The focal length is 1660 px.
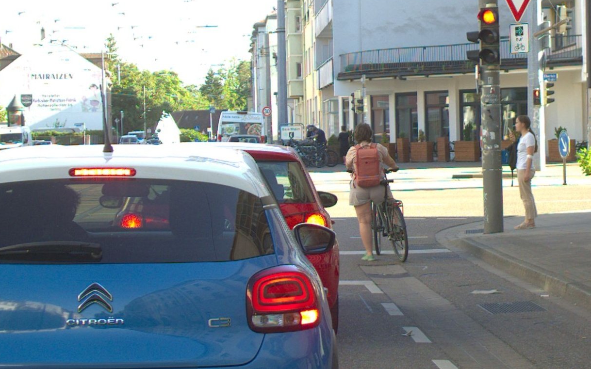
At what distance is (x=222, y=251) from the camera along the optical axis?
5.77m

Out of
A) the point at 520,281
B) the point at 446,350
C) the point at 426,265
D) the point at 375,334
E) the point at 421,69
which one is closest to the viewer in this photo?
the point at 446,350

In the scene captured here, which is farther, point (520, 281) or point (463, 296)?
point (520, 281)

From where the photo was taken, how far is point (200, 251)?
230 inches

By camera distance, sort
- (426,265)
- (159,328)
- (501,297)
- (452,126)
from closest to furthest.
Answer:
(159,328)
(501,297)
(426,265)
(452,126)

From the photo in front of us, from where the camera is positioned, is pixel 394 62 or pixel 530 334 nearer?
pixel 530 334

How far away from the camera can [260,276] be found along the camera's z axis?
5.81 meters

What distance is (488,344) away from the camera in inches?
489

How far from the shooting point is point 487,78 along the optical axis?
6961 centimetres

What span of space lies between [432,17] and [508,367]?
63368 millimetres

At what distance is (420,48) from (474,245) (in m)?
52.4

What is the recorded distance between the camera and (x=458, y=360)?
11.4m

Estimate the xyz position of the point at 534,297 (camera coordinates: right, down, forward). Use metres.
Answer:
(2.23, 1.05, 15.42)

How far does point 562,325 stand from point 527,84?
2199 inches

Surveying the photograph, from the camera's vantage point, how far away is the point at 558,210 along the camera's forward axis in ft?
97.4

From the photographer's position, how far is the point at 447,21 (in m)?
73.8

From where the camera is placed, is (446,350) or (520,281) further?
(520,281)

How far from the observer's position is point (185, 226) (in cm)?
570

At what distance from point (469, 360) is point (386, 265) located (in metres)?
8.40

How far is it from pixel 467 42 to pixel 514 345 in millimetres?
62408

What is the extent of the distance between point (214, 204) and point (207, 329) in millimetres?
502

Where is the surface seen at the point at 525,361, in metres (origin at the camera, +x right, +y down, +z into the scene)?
(1.59, 1.22, 11.46)

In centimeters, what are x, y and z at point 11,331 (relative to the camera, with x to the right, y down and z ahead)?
(-95, 49, 560)
